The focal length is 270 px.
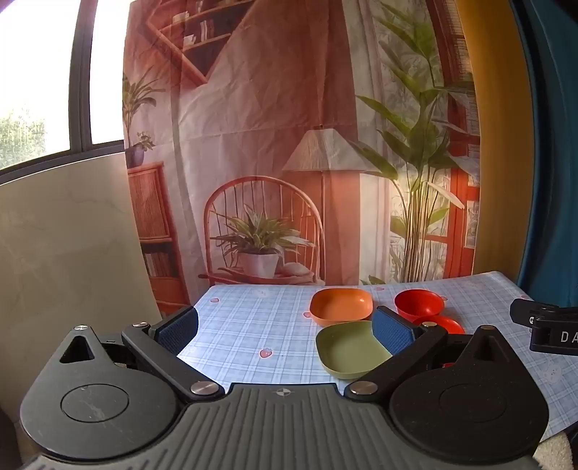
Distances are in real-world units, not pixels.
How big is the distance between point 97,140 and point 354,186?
3.575ft

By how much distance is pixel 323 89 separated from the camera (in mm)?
639

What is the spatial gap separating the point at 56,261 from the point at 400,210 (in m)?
1.208

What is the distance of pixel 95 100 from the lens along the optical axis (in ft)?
2.836

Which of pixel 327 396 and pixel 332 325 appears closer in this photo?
pixel 327 396

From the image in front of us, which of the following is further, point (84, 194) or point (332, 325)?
point (84, 194)

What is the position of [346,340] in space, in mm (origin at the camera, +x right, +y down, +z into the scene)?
(117, 183, 482)

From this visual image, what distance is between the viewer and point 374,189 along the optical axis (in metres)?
0.711

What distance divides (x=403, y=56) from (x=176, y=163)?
760 millimetres

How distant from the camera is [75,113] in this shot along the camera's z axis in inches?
31.40

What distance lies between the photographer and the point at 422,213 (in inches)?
27.53

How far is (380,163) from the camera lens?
683 millimetres

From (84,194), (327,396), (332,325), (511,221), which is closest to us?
(327,396)

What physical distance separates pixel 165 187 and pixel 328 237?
559 millimetres

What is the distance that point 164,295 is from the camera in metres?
1.012

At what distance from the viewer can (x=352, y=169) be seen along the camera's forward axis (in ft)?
2.312

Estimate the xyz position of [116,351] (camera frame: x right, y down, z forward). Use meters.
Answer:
(-0.065, 0.042, 0.084)

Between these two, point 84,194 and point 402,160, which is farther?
point 84,194

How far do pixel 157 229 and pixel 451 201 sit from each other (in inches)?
38.21

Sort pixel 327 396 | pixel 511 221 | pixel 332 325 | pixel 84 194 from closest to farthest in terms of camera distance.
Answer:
pixel 327 396, pixel 332 325, pixel 511 221, pixel 84 194

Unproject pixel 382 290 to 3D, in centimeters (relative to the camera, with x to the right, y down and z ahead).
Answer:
(25.9, 12.3, 67.9)

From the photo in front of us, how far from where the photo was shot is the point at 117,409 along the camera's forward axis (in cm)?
4.5

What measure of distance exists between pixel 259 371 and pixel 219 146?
2.031 ft
